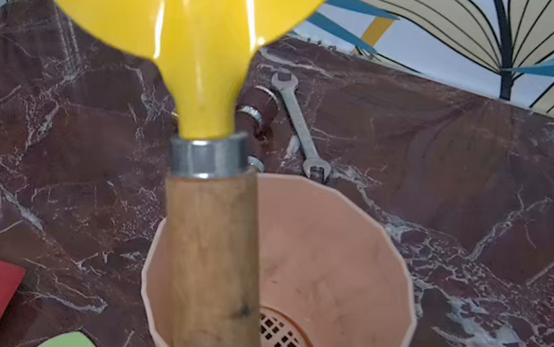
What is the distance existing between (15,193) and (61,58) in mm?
207

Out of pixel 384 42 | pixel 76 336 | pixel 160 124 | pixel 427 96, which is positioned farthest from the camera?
pixel 384 42

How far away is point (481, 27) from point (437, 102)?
0.09 meters

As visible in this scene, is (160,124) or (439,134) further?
(439,134)

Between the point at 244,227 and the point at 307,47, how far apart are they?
0.52 meters

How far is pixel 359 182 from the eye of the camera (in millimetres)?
469

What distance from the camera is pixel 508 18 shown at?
0.55m

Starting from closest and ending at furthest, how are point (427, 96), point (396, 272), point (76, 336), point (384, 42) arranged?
point (396, 272) → point (76, 336) → point (427, 96) → point (384, 42)

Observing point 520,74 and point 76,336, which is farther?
point 520,74

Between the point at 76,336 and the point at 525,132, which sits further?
the point at 525,132

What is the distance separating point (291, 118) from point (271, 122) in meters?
0.02

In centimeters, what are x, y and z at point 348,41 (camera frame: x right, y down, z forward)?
(7.8, -14.9, 62.5)

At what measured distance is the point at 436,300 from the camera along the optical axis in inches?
15.72

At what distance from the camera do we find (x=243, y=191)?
0.339 feet

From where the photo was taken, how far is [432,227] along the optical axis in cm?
44.6

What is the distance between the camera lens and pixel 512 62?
1.883ft

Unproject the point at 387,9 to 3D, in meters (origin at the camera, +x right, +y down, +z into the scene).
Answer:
(0.113, -0.170, 0.587)

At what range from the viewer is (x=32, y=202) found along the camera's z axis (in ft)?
1.32

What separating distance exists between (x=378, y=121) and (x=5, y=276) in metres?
0.39

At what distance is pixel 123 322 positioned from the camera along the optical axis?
34.5 cm

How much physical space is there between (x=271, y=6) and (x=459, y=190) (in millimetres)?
408

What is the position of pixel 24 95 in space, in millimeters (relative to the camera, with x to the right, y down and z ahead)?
(-292, -86, 496)

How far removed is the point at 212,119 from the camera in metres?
0.10
